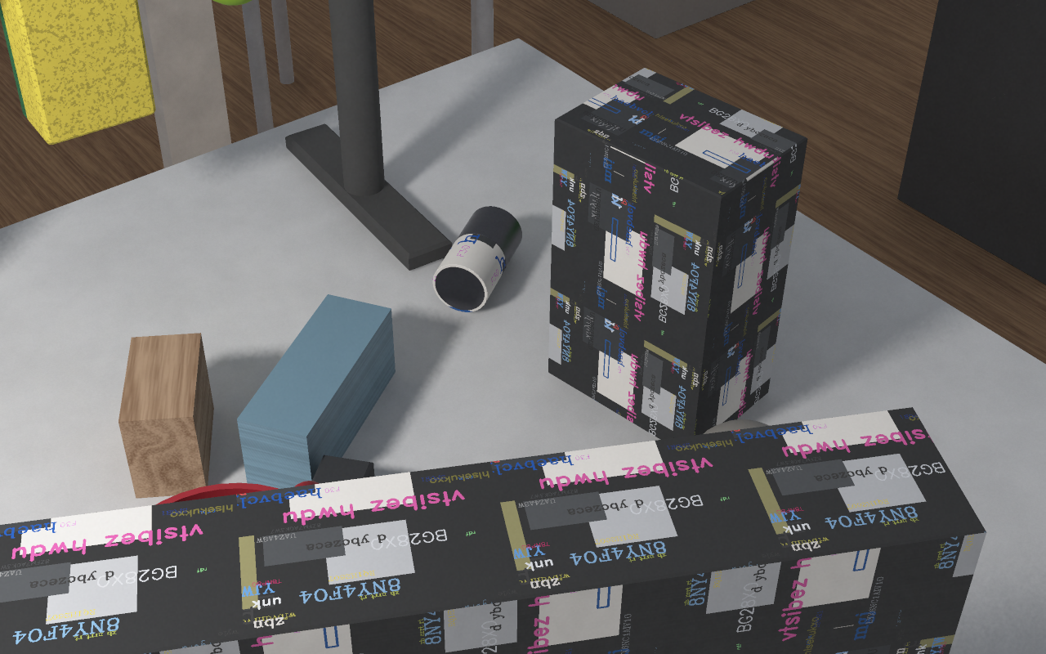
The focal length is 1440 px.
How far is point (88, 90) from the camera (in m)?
0.754
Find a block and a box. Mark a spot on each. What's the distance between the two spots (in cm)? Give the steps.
Block: at (318, 392), depth ≈ 69.9 cm
Box: at (669, 253), depth ≈ 66.7 cm
Difference across the image ≈ 18.0 cm
Depth difference = 69.9 − 66.7 = 3.2 cm
Total distance = √(difference across the image² + depth difference²) = √(18.0² + 3.2²) = 18.3 cm
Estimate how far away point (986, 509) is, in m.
0.703
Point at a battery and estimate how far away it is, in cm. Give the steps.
Location: (477, 259)
Opposite edges: (454, 244), (502, 273)
Size in the image = √((502 − 454)² + (273 − 244)²) = 56 px
True size ≈ 3.2 cm
Distance = focal length × true size / size in the image = 1440 × 3.2 / 56 = 82.3 cm
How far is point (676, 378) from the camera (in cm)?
70.7
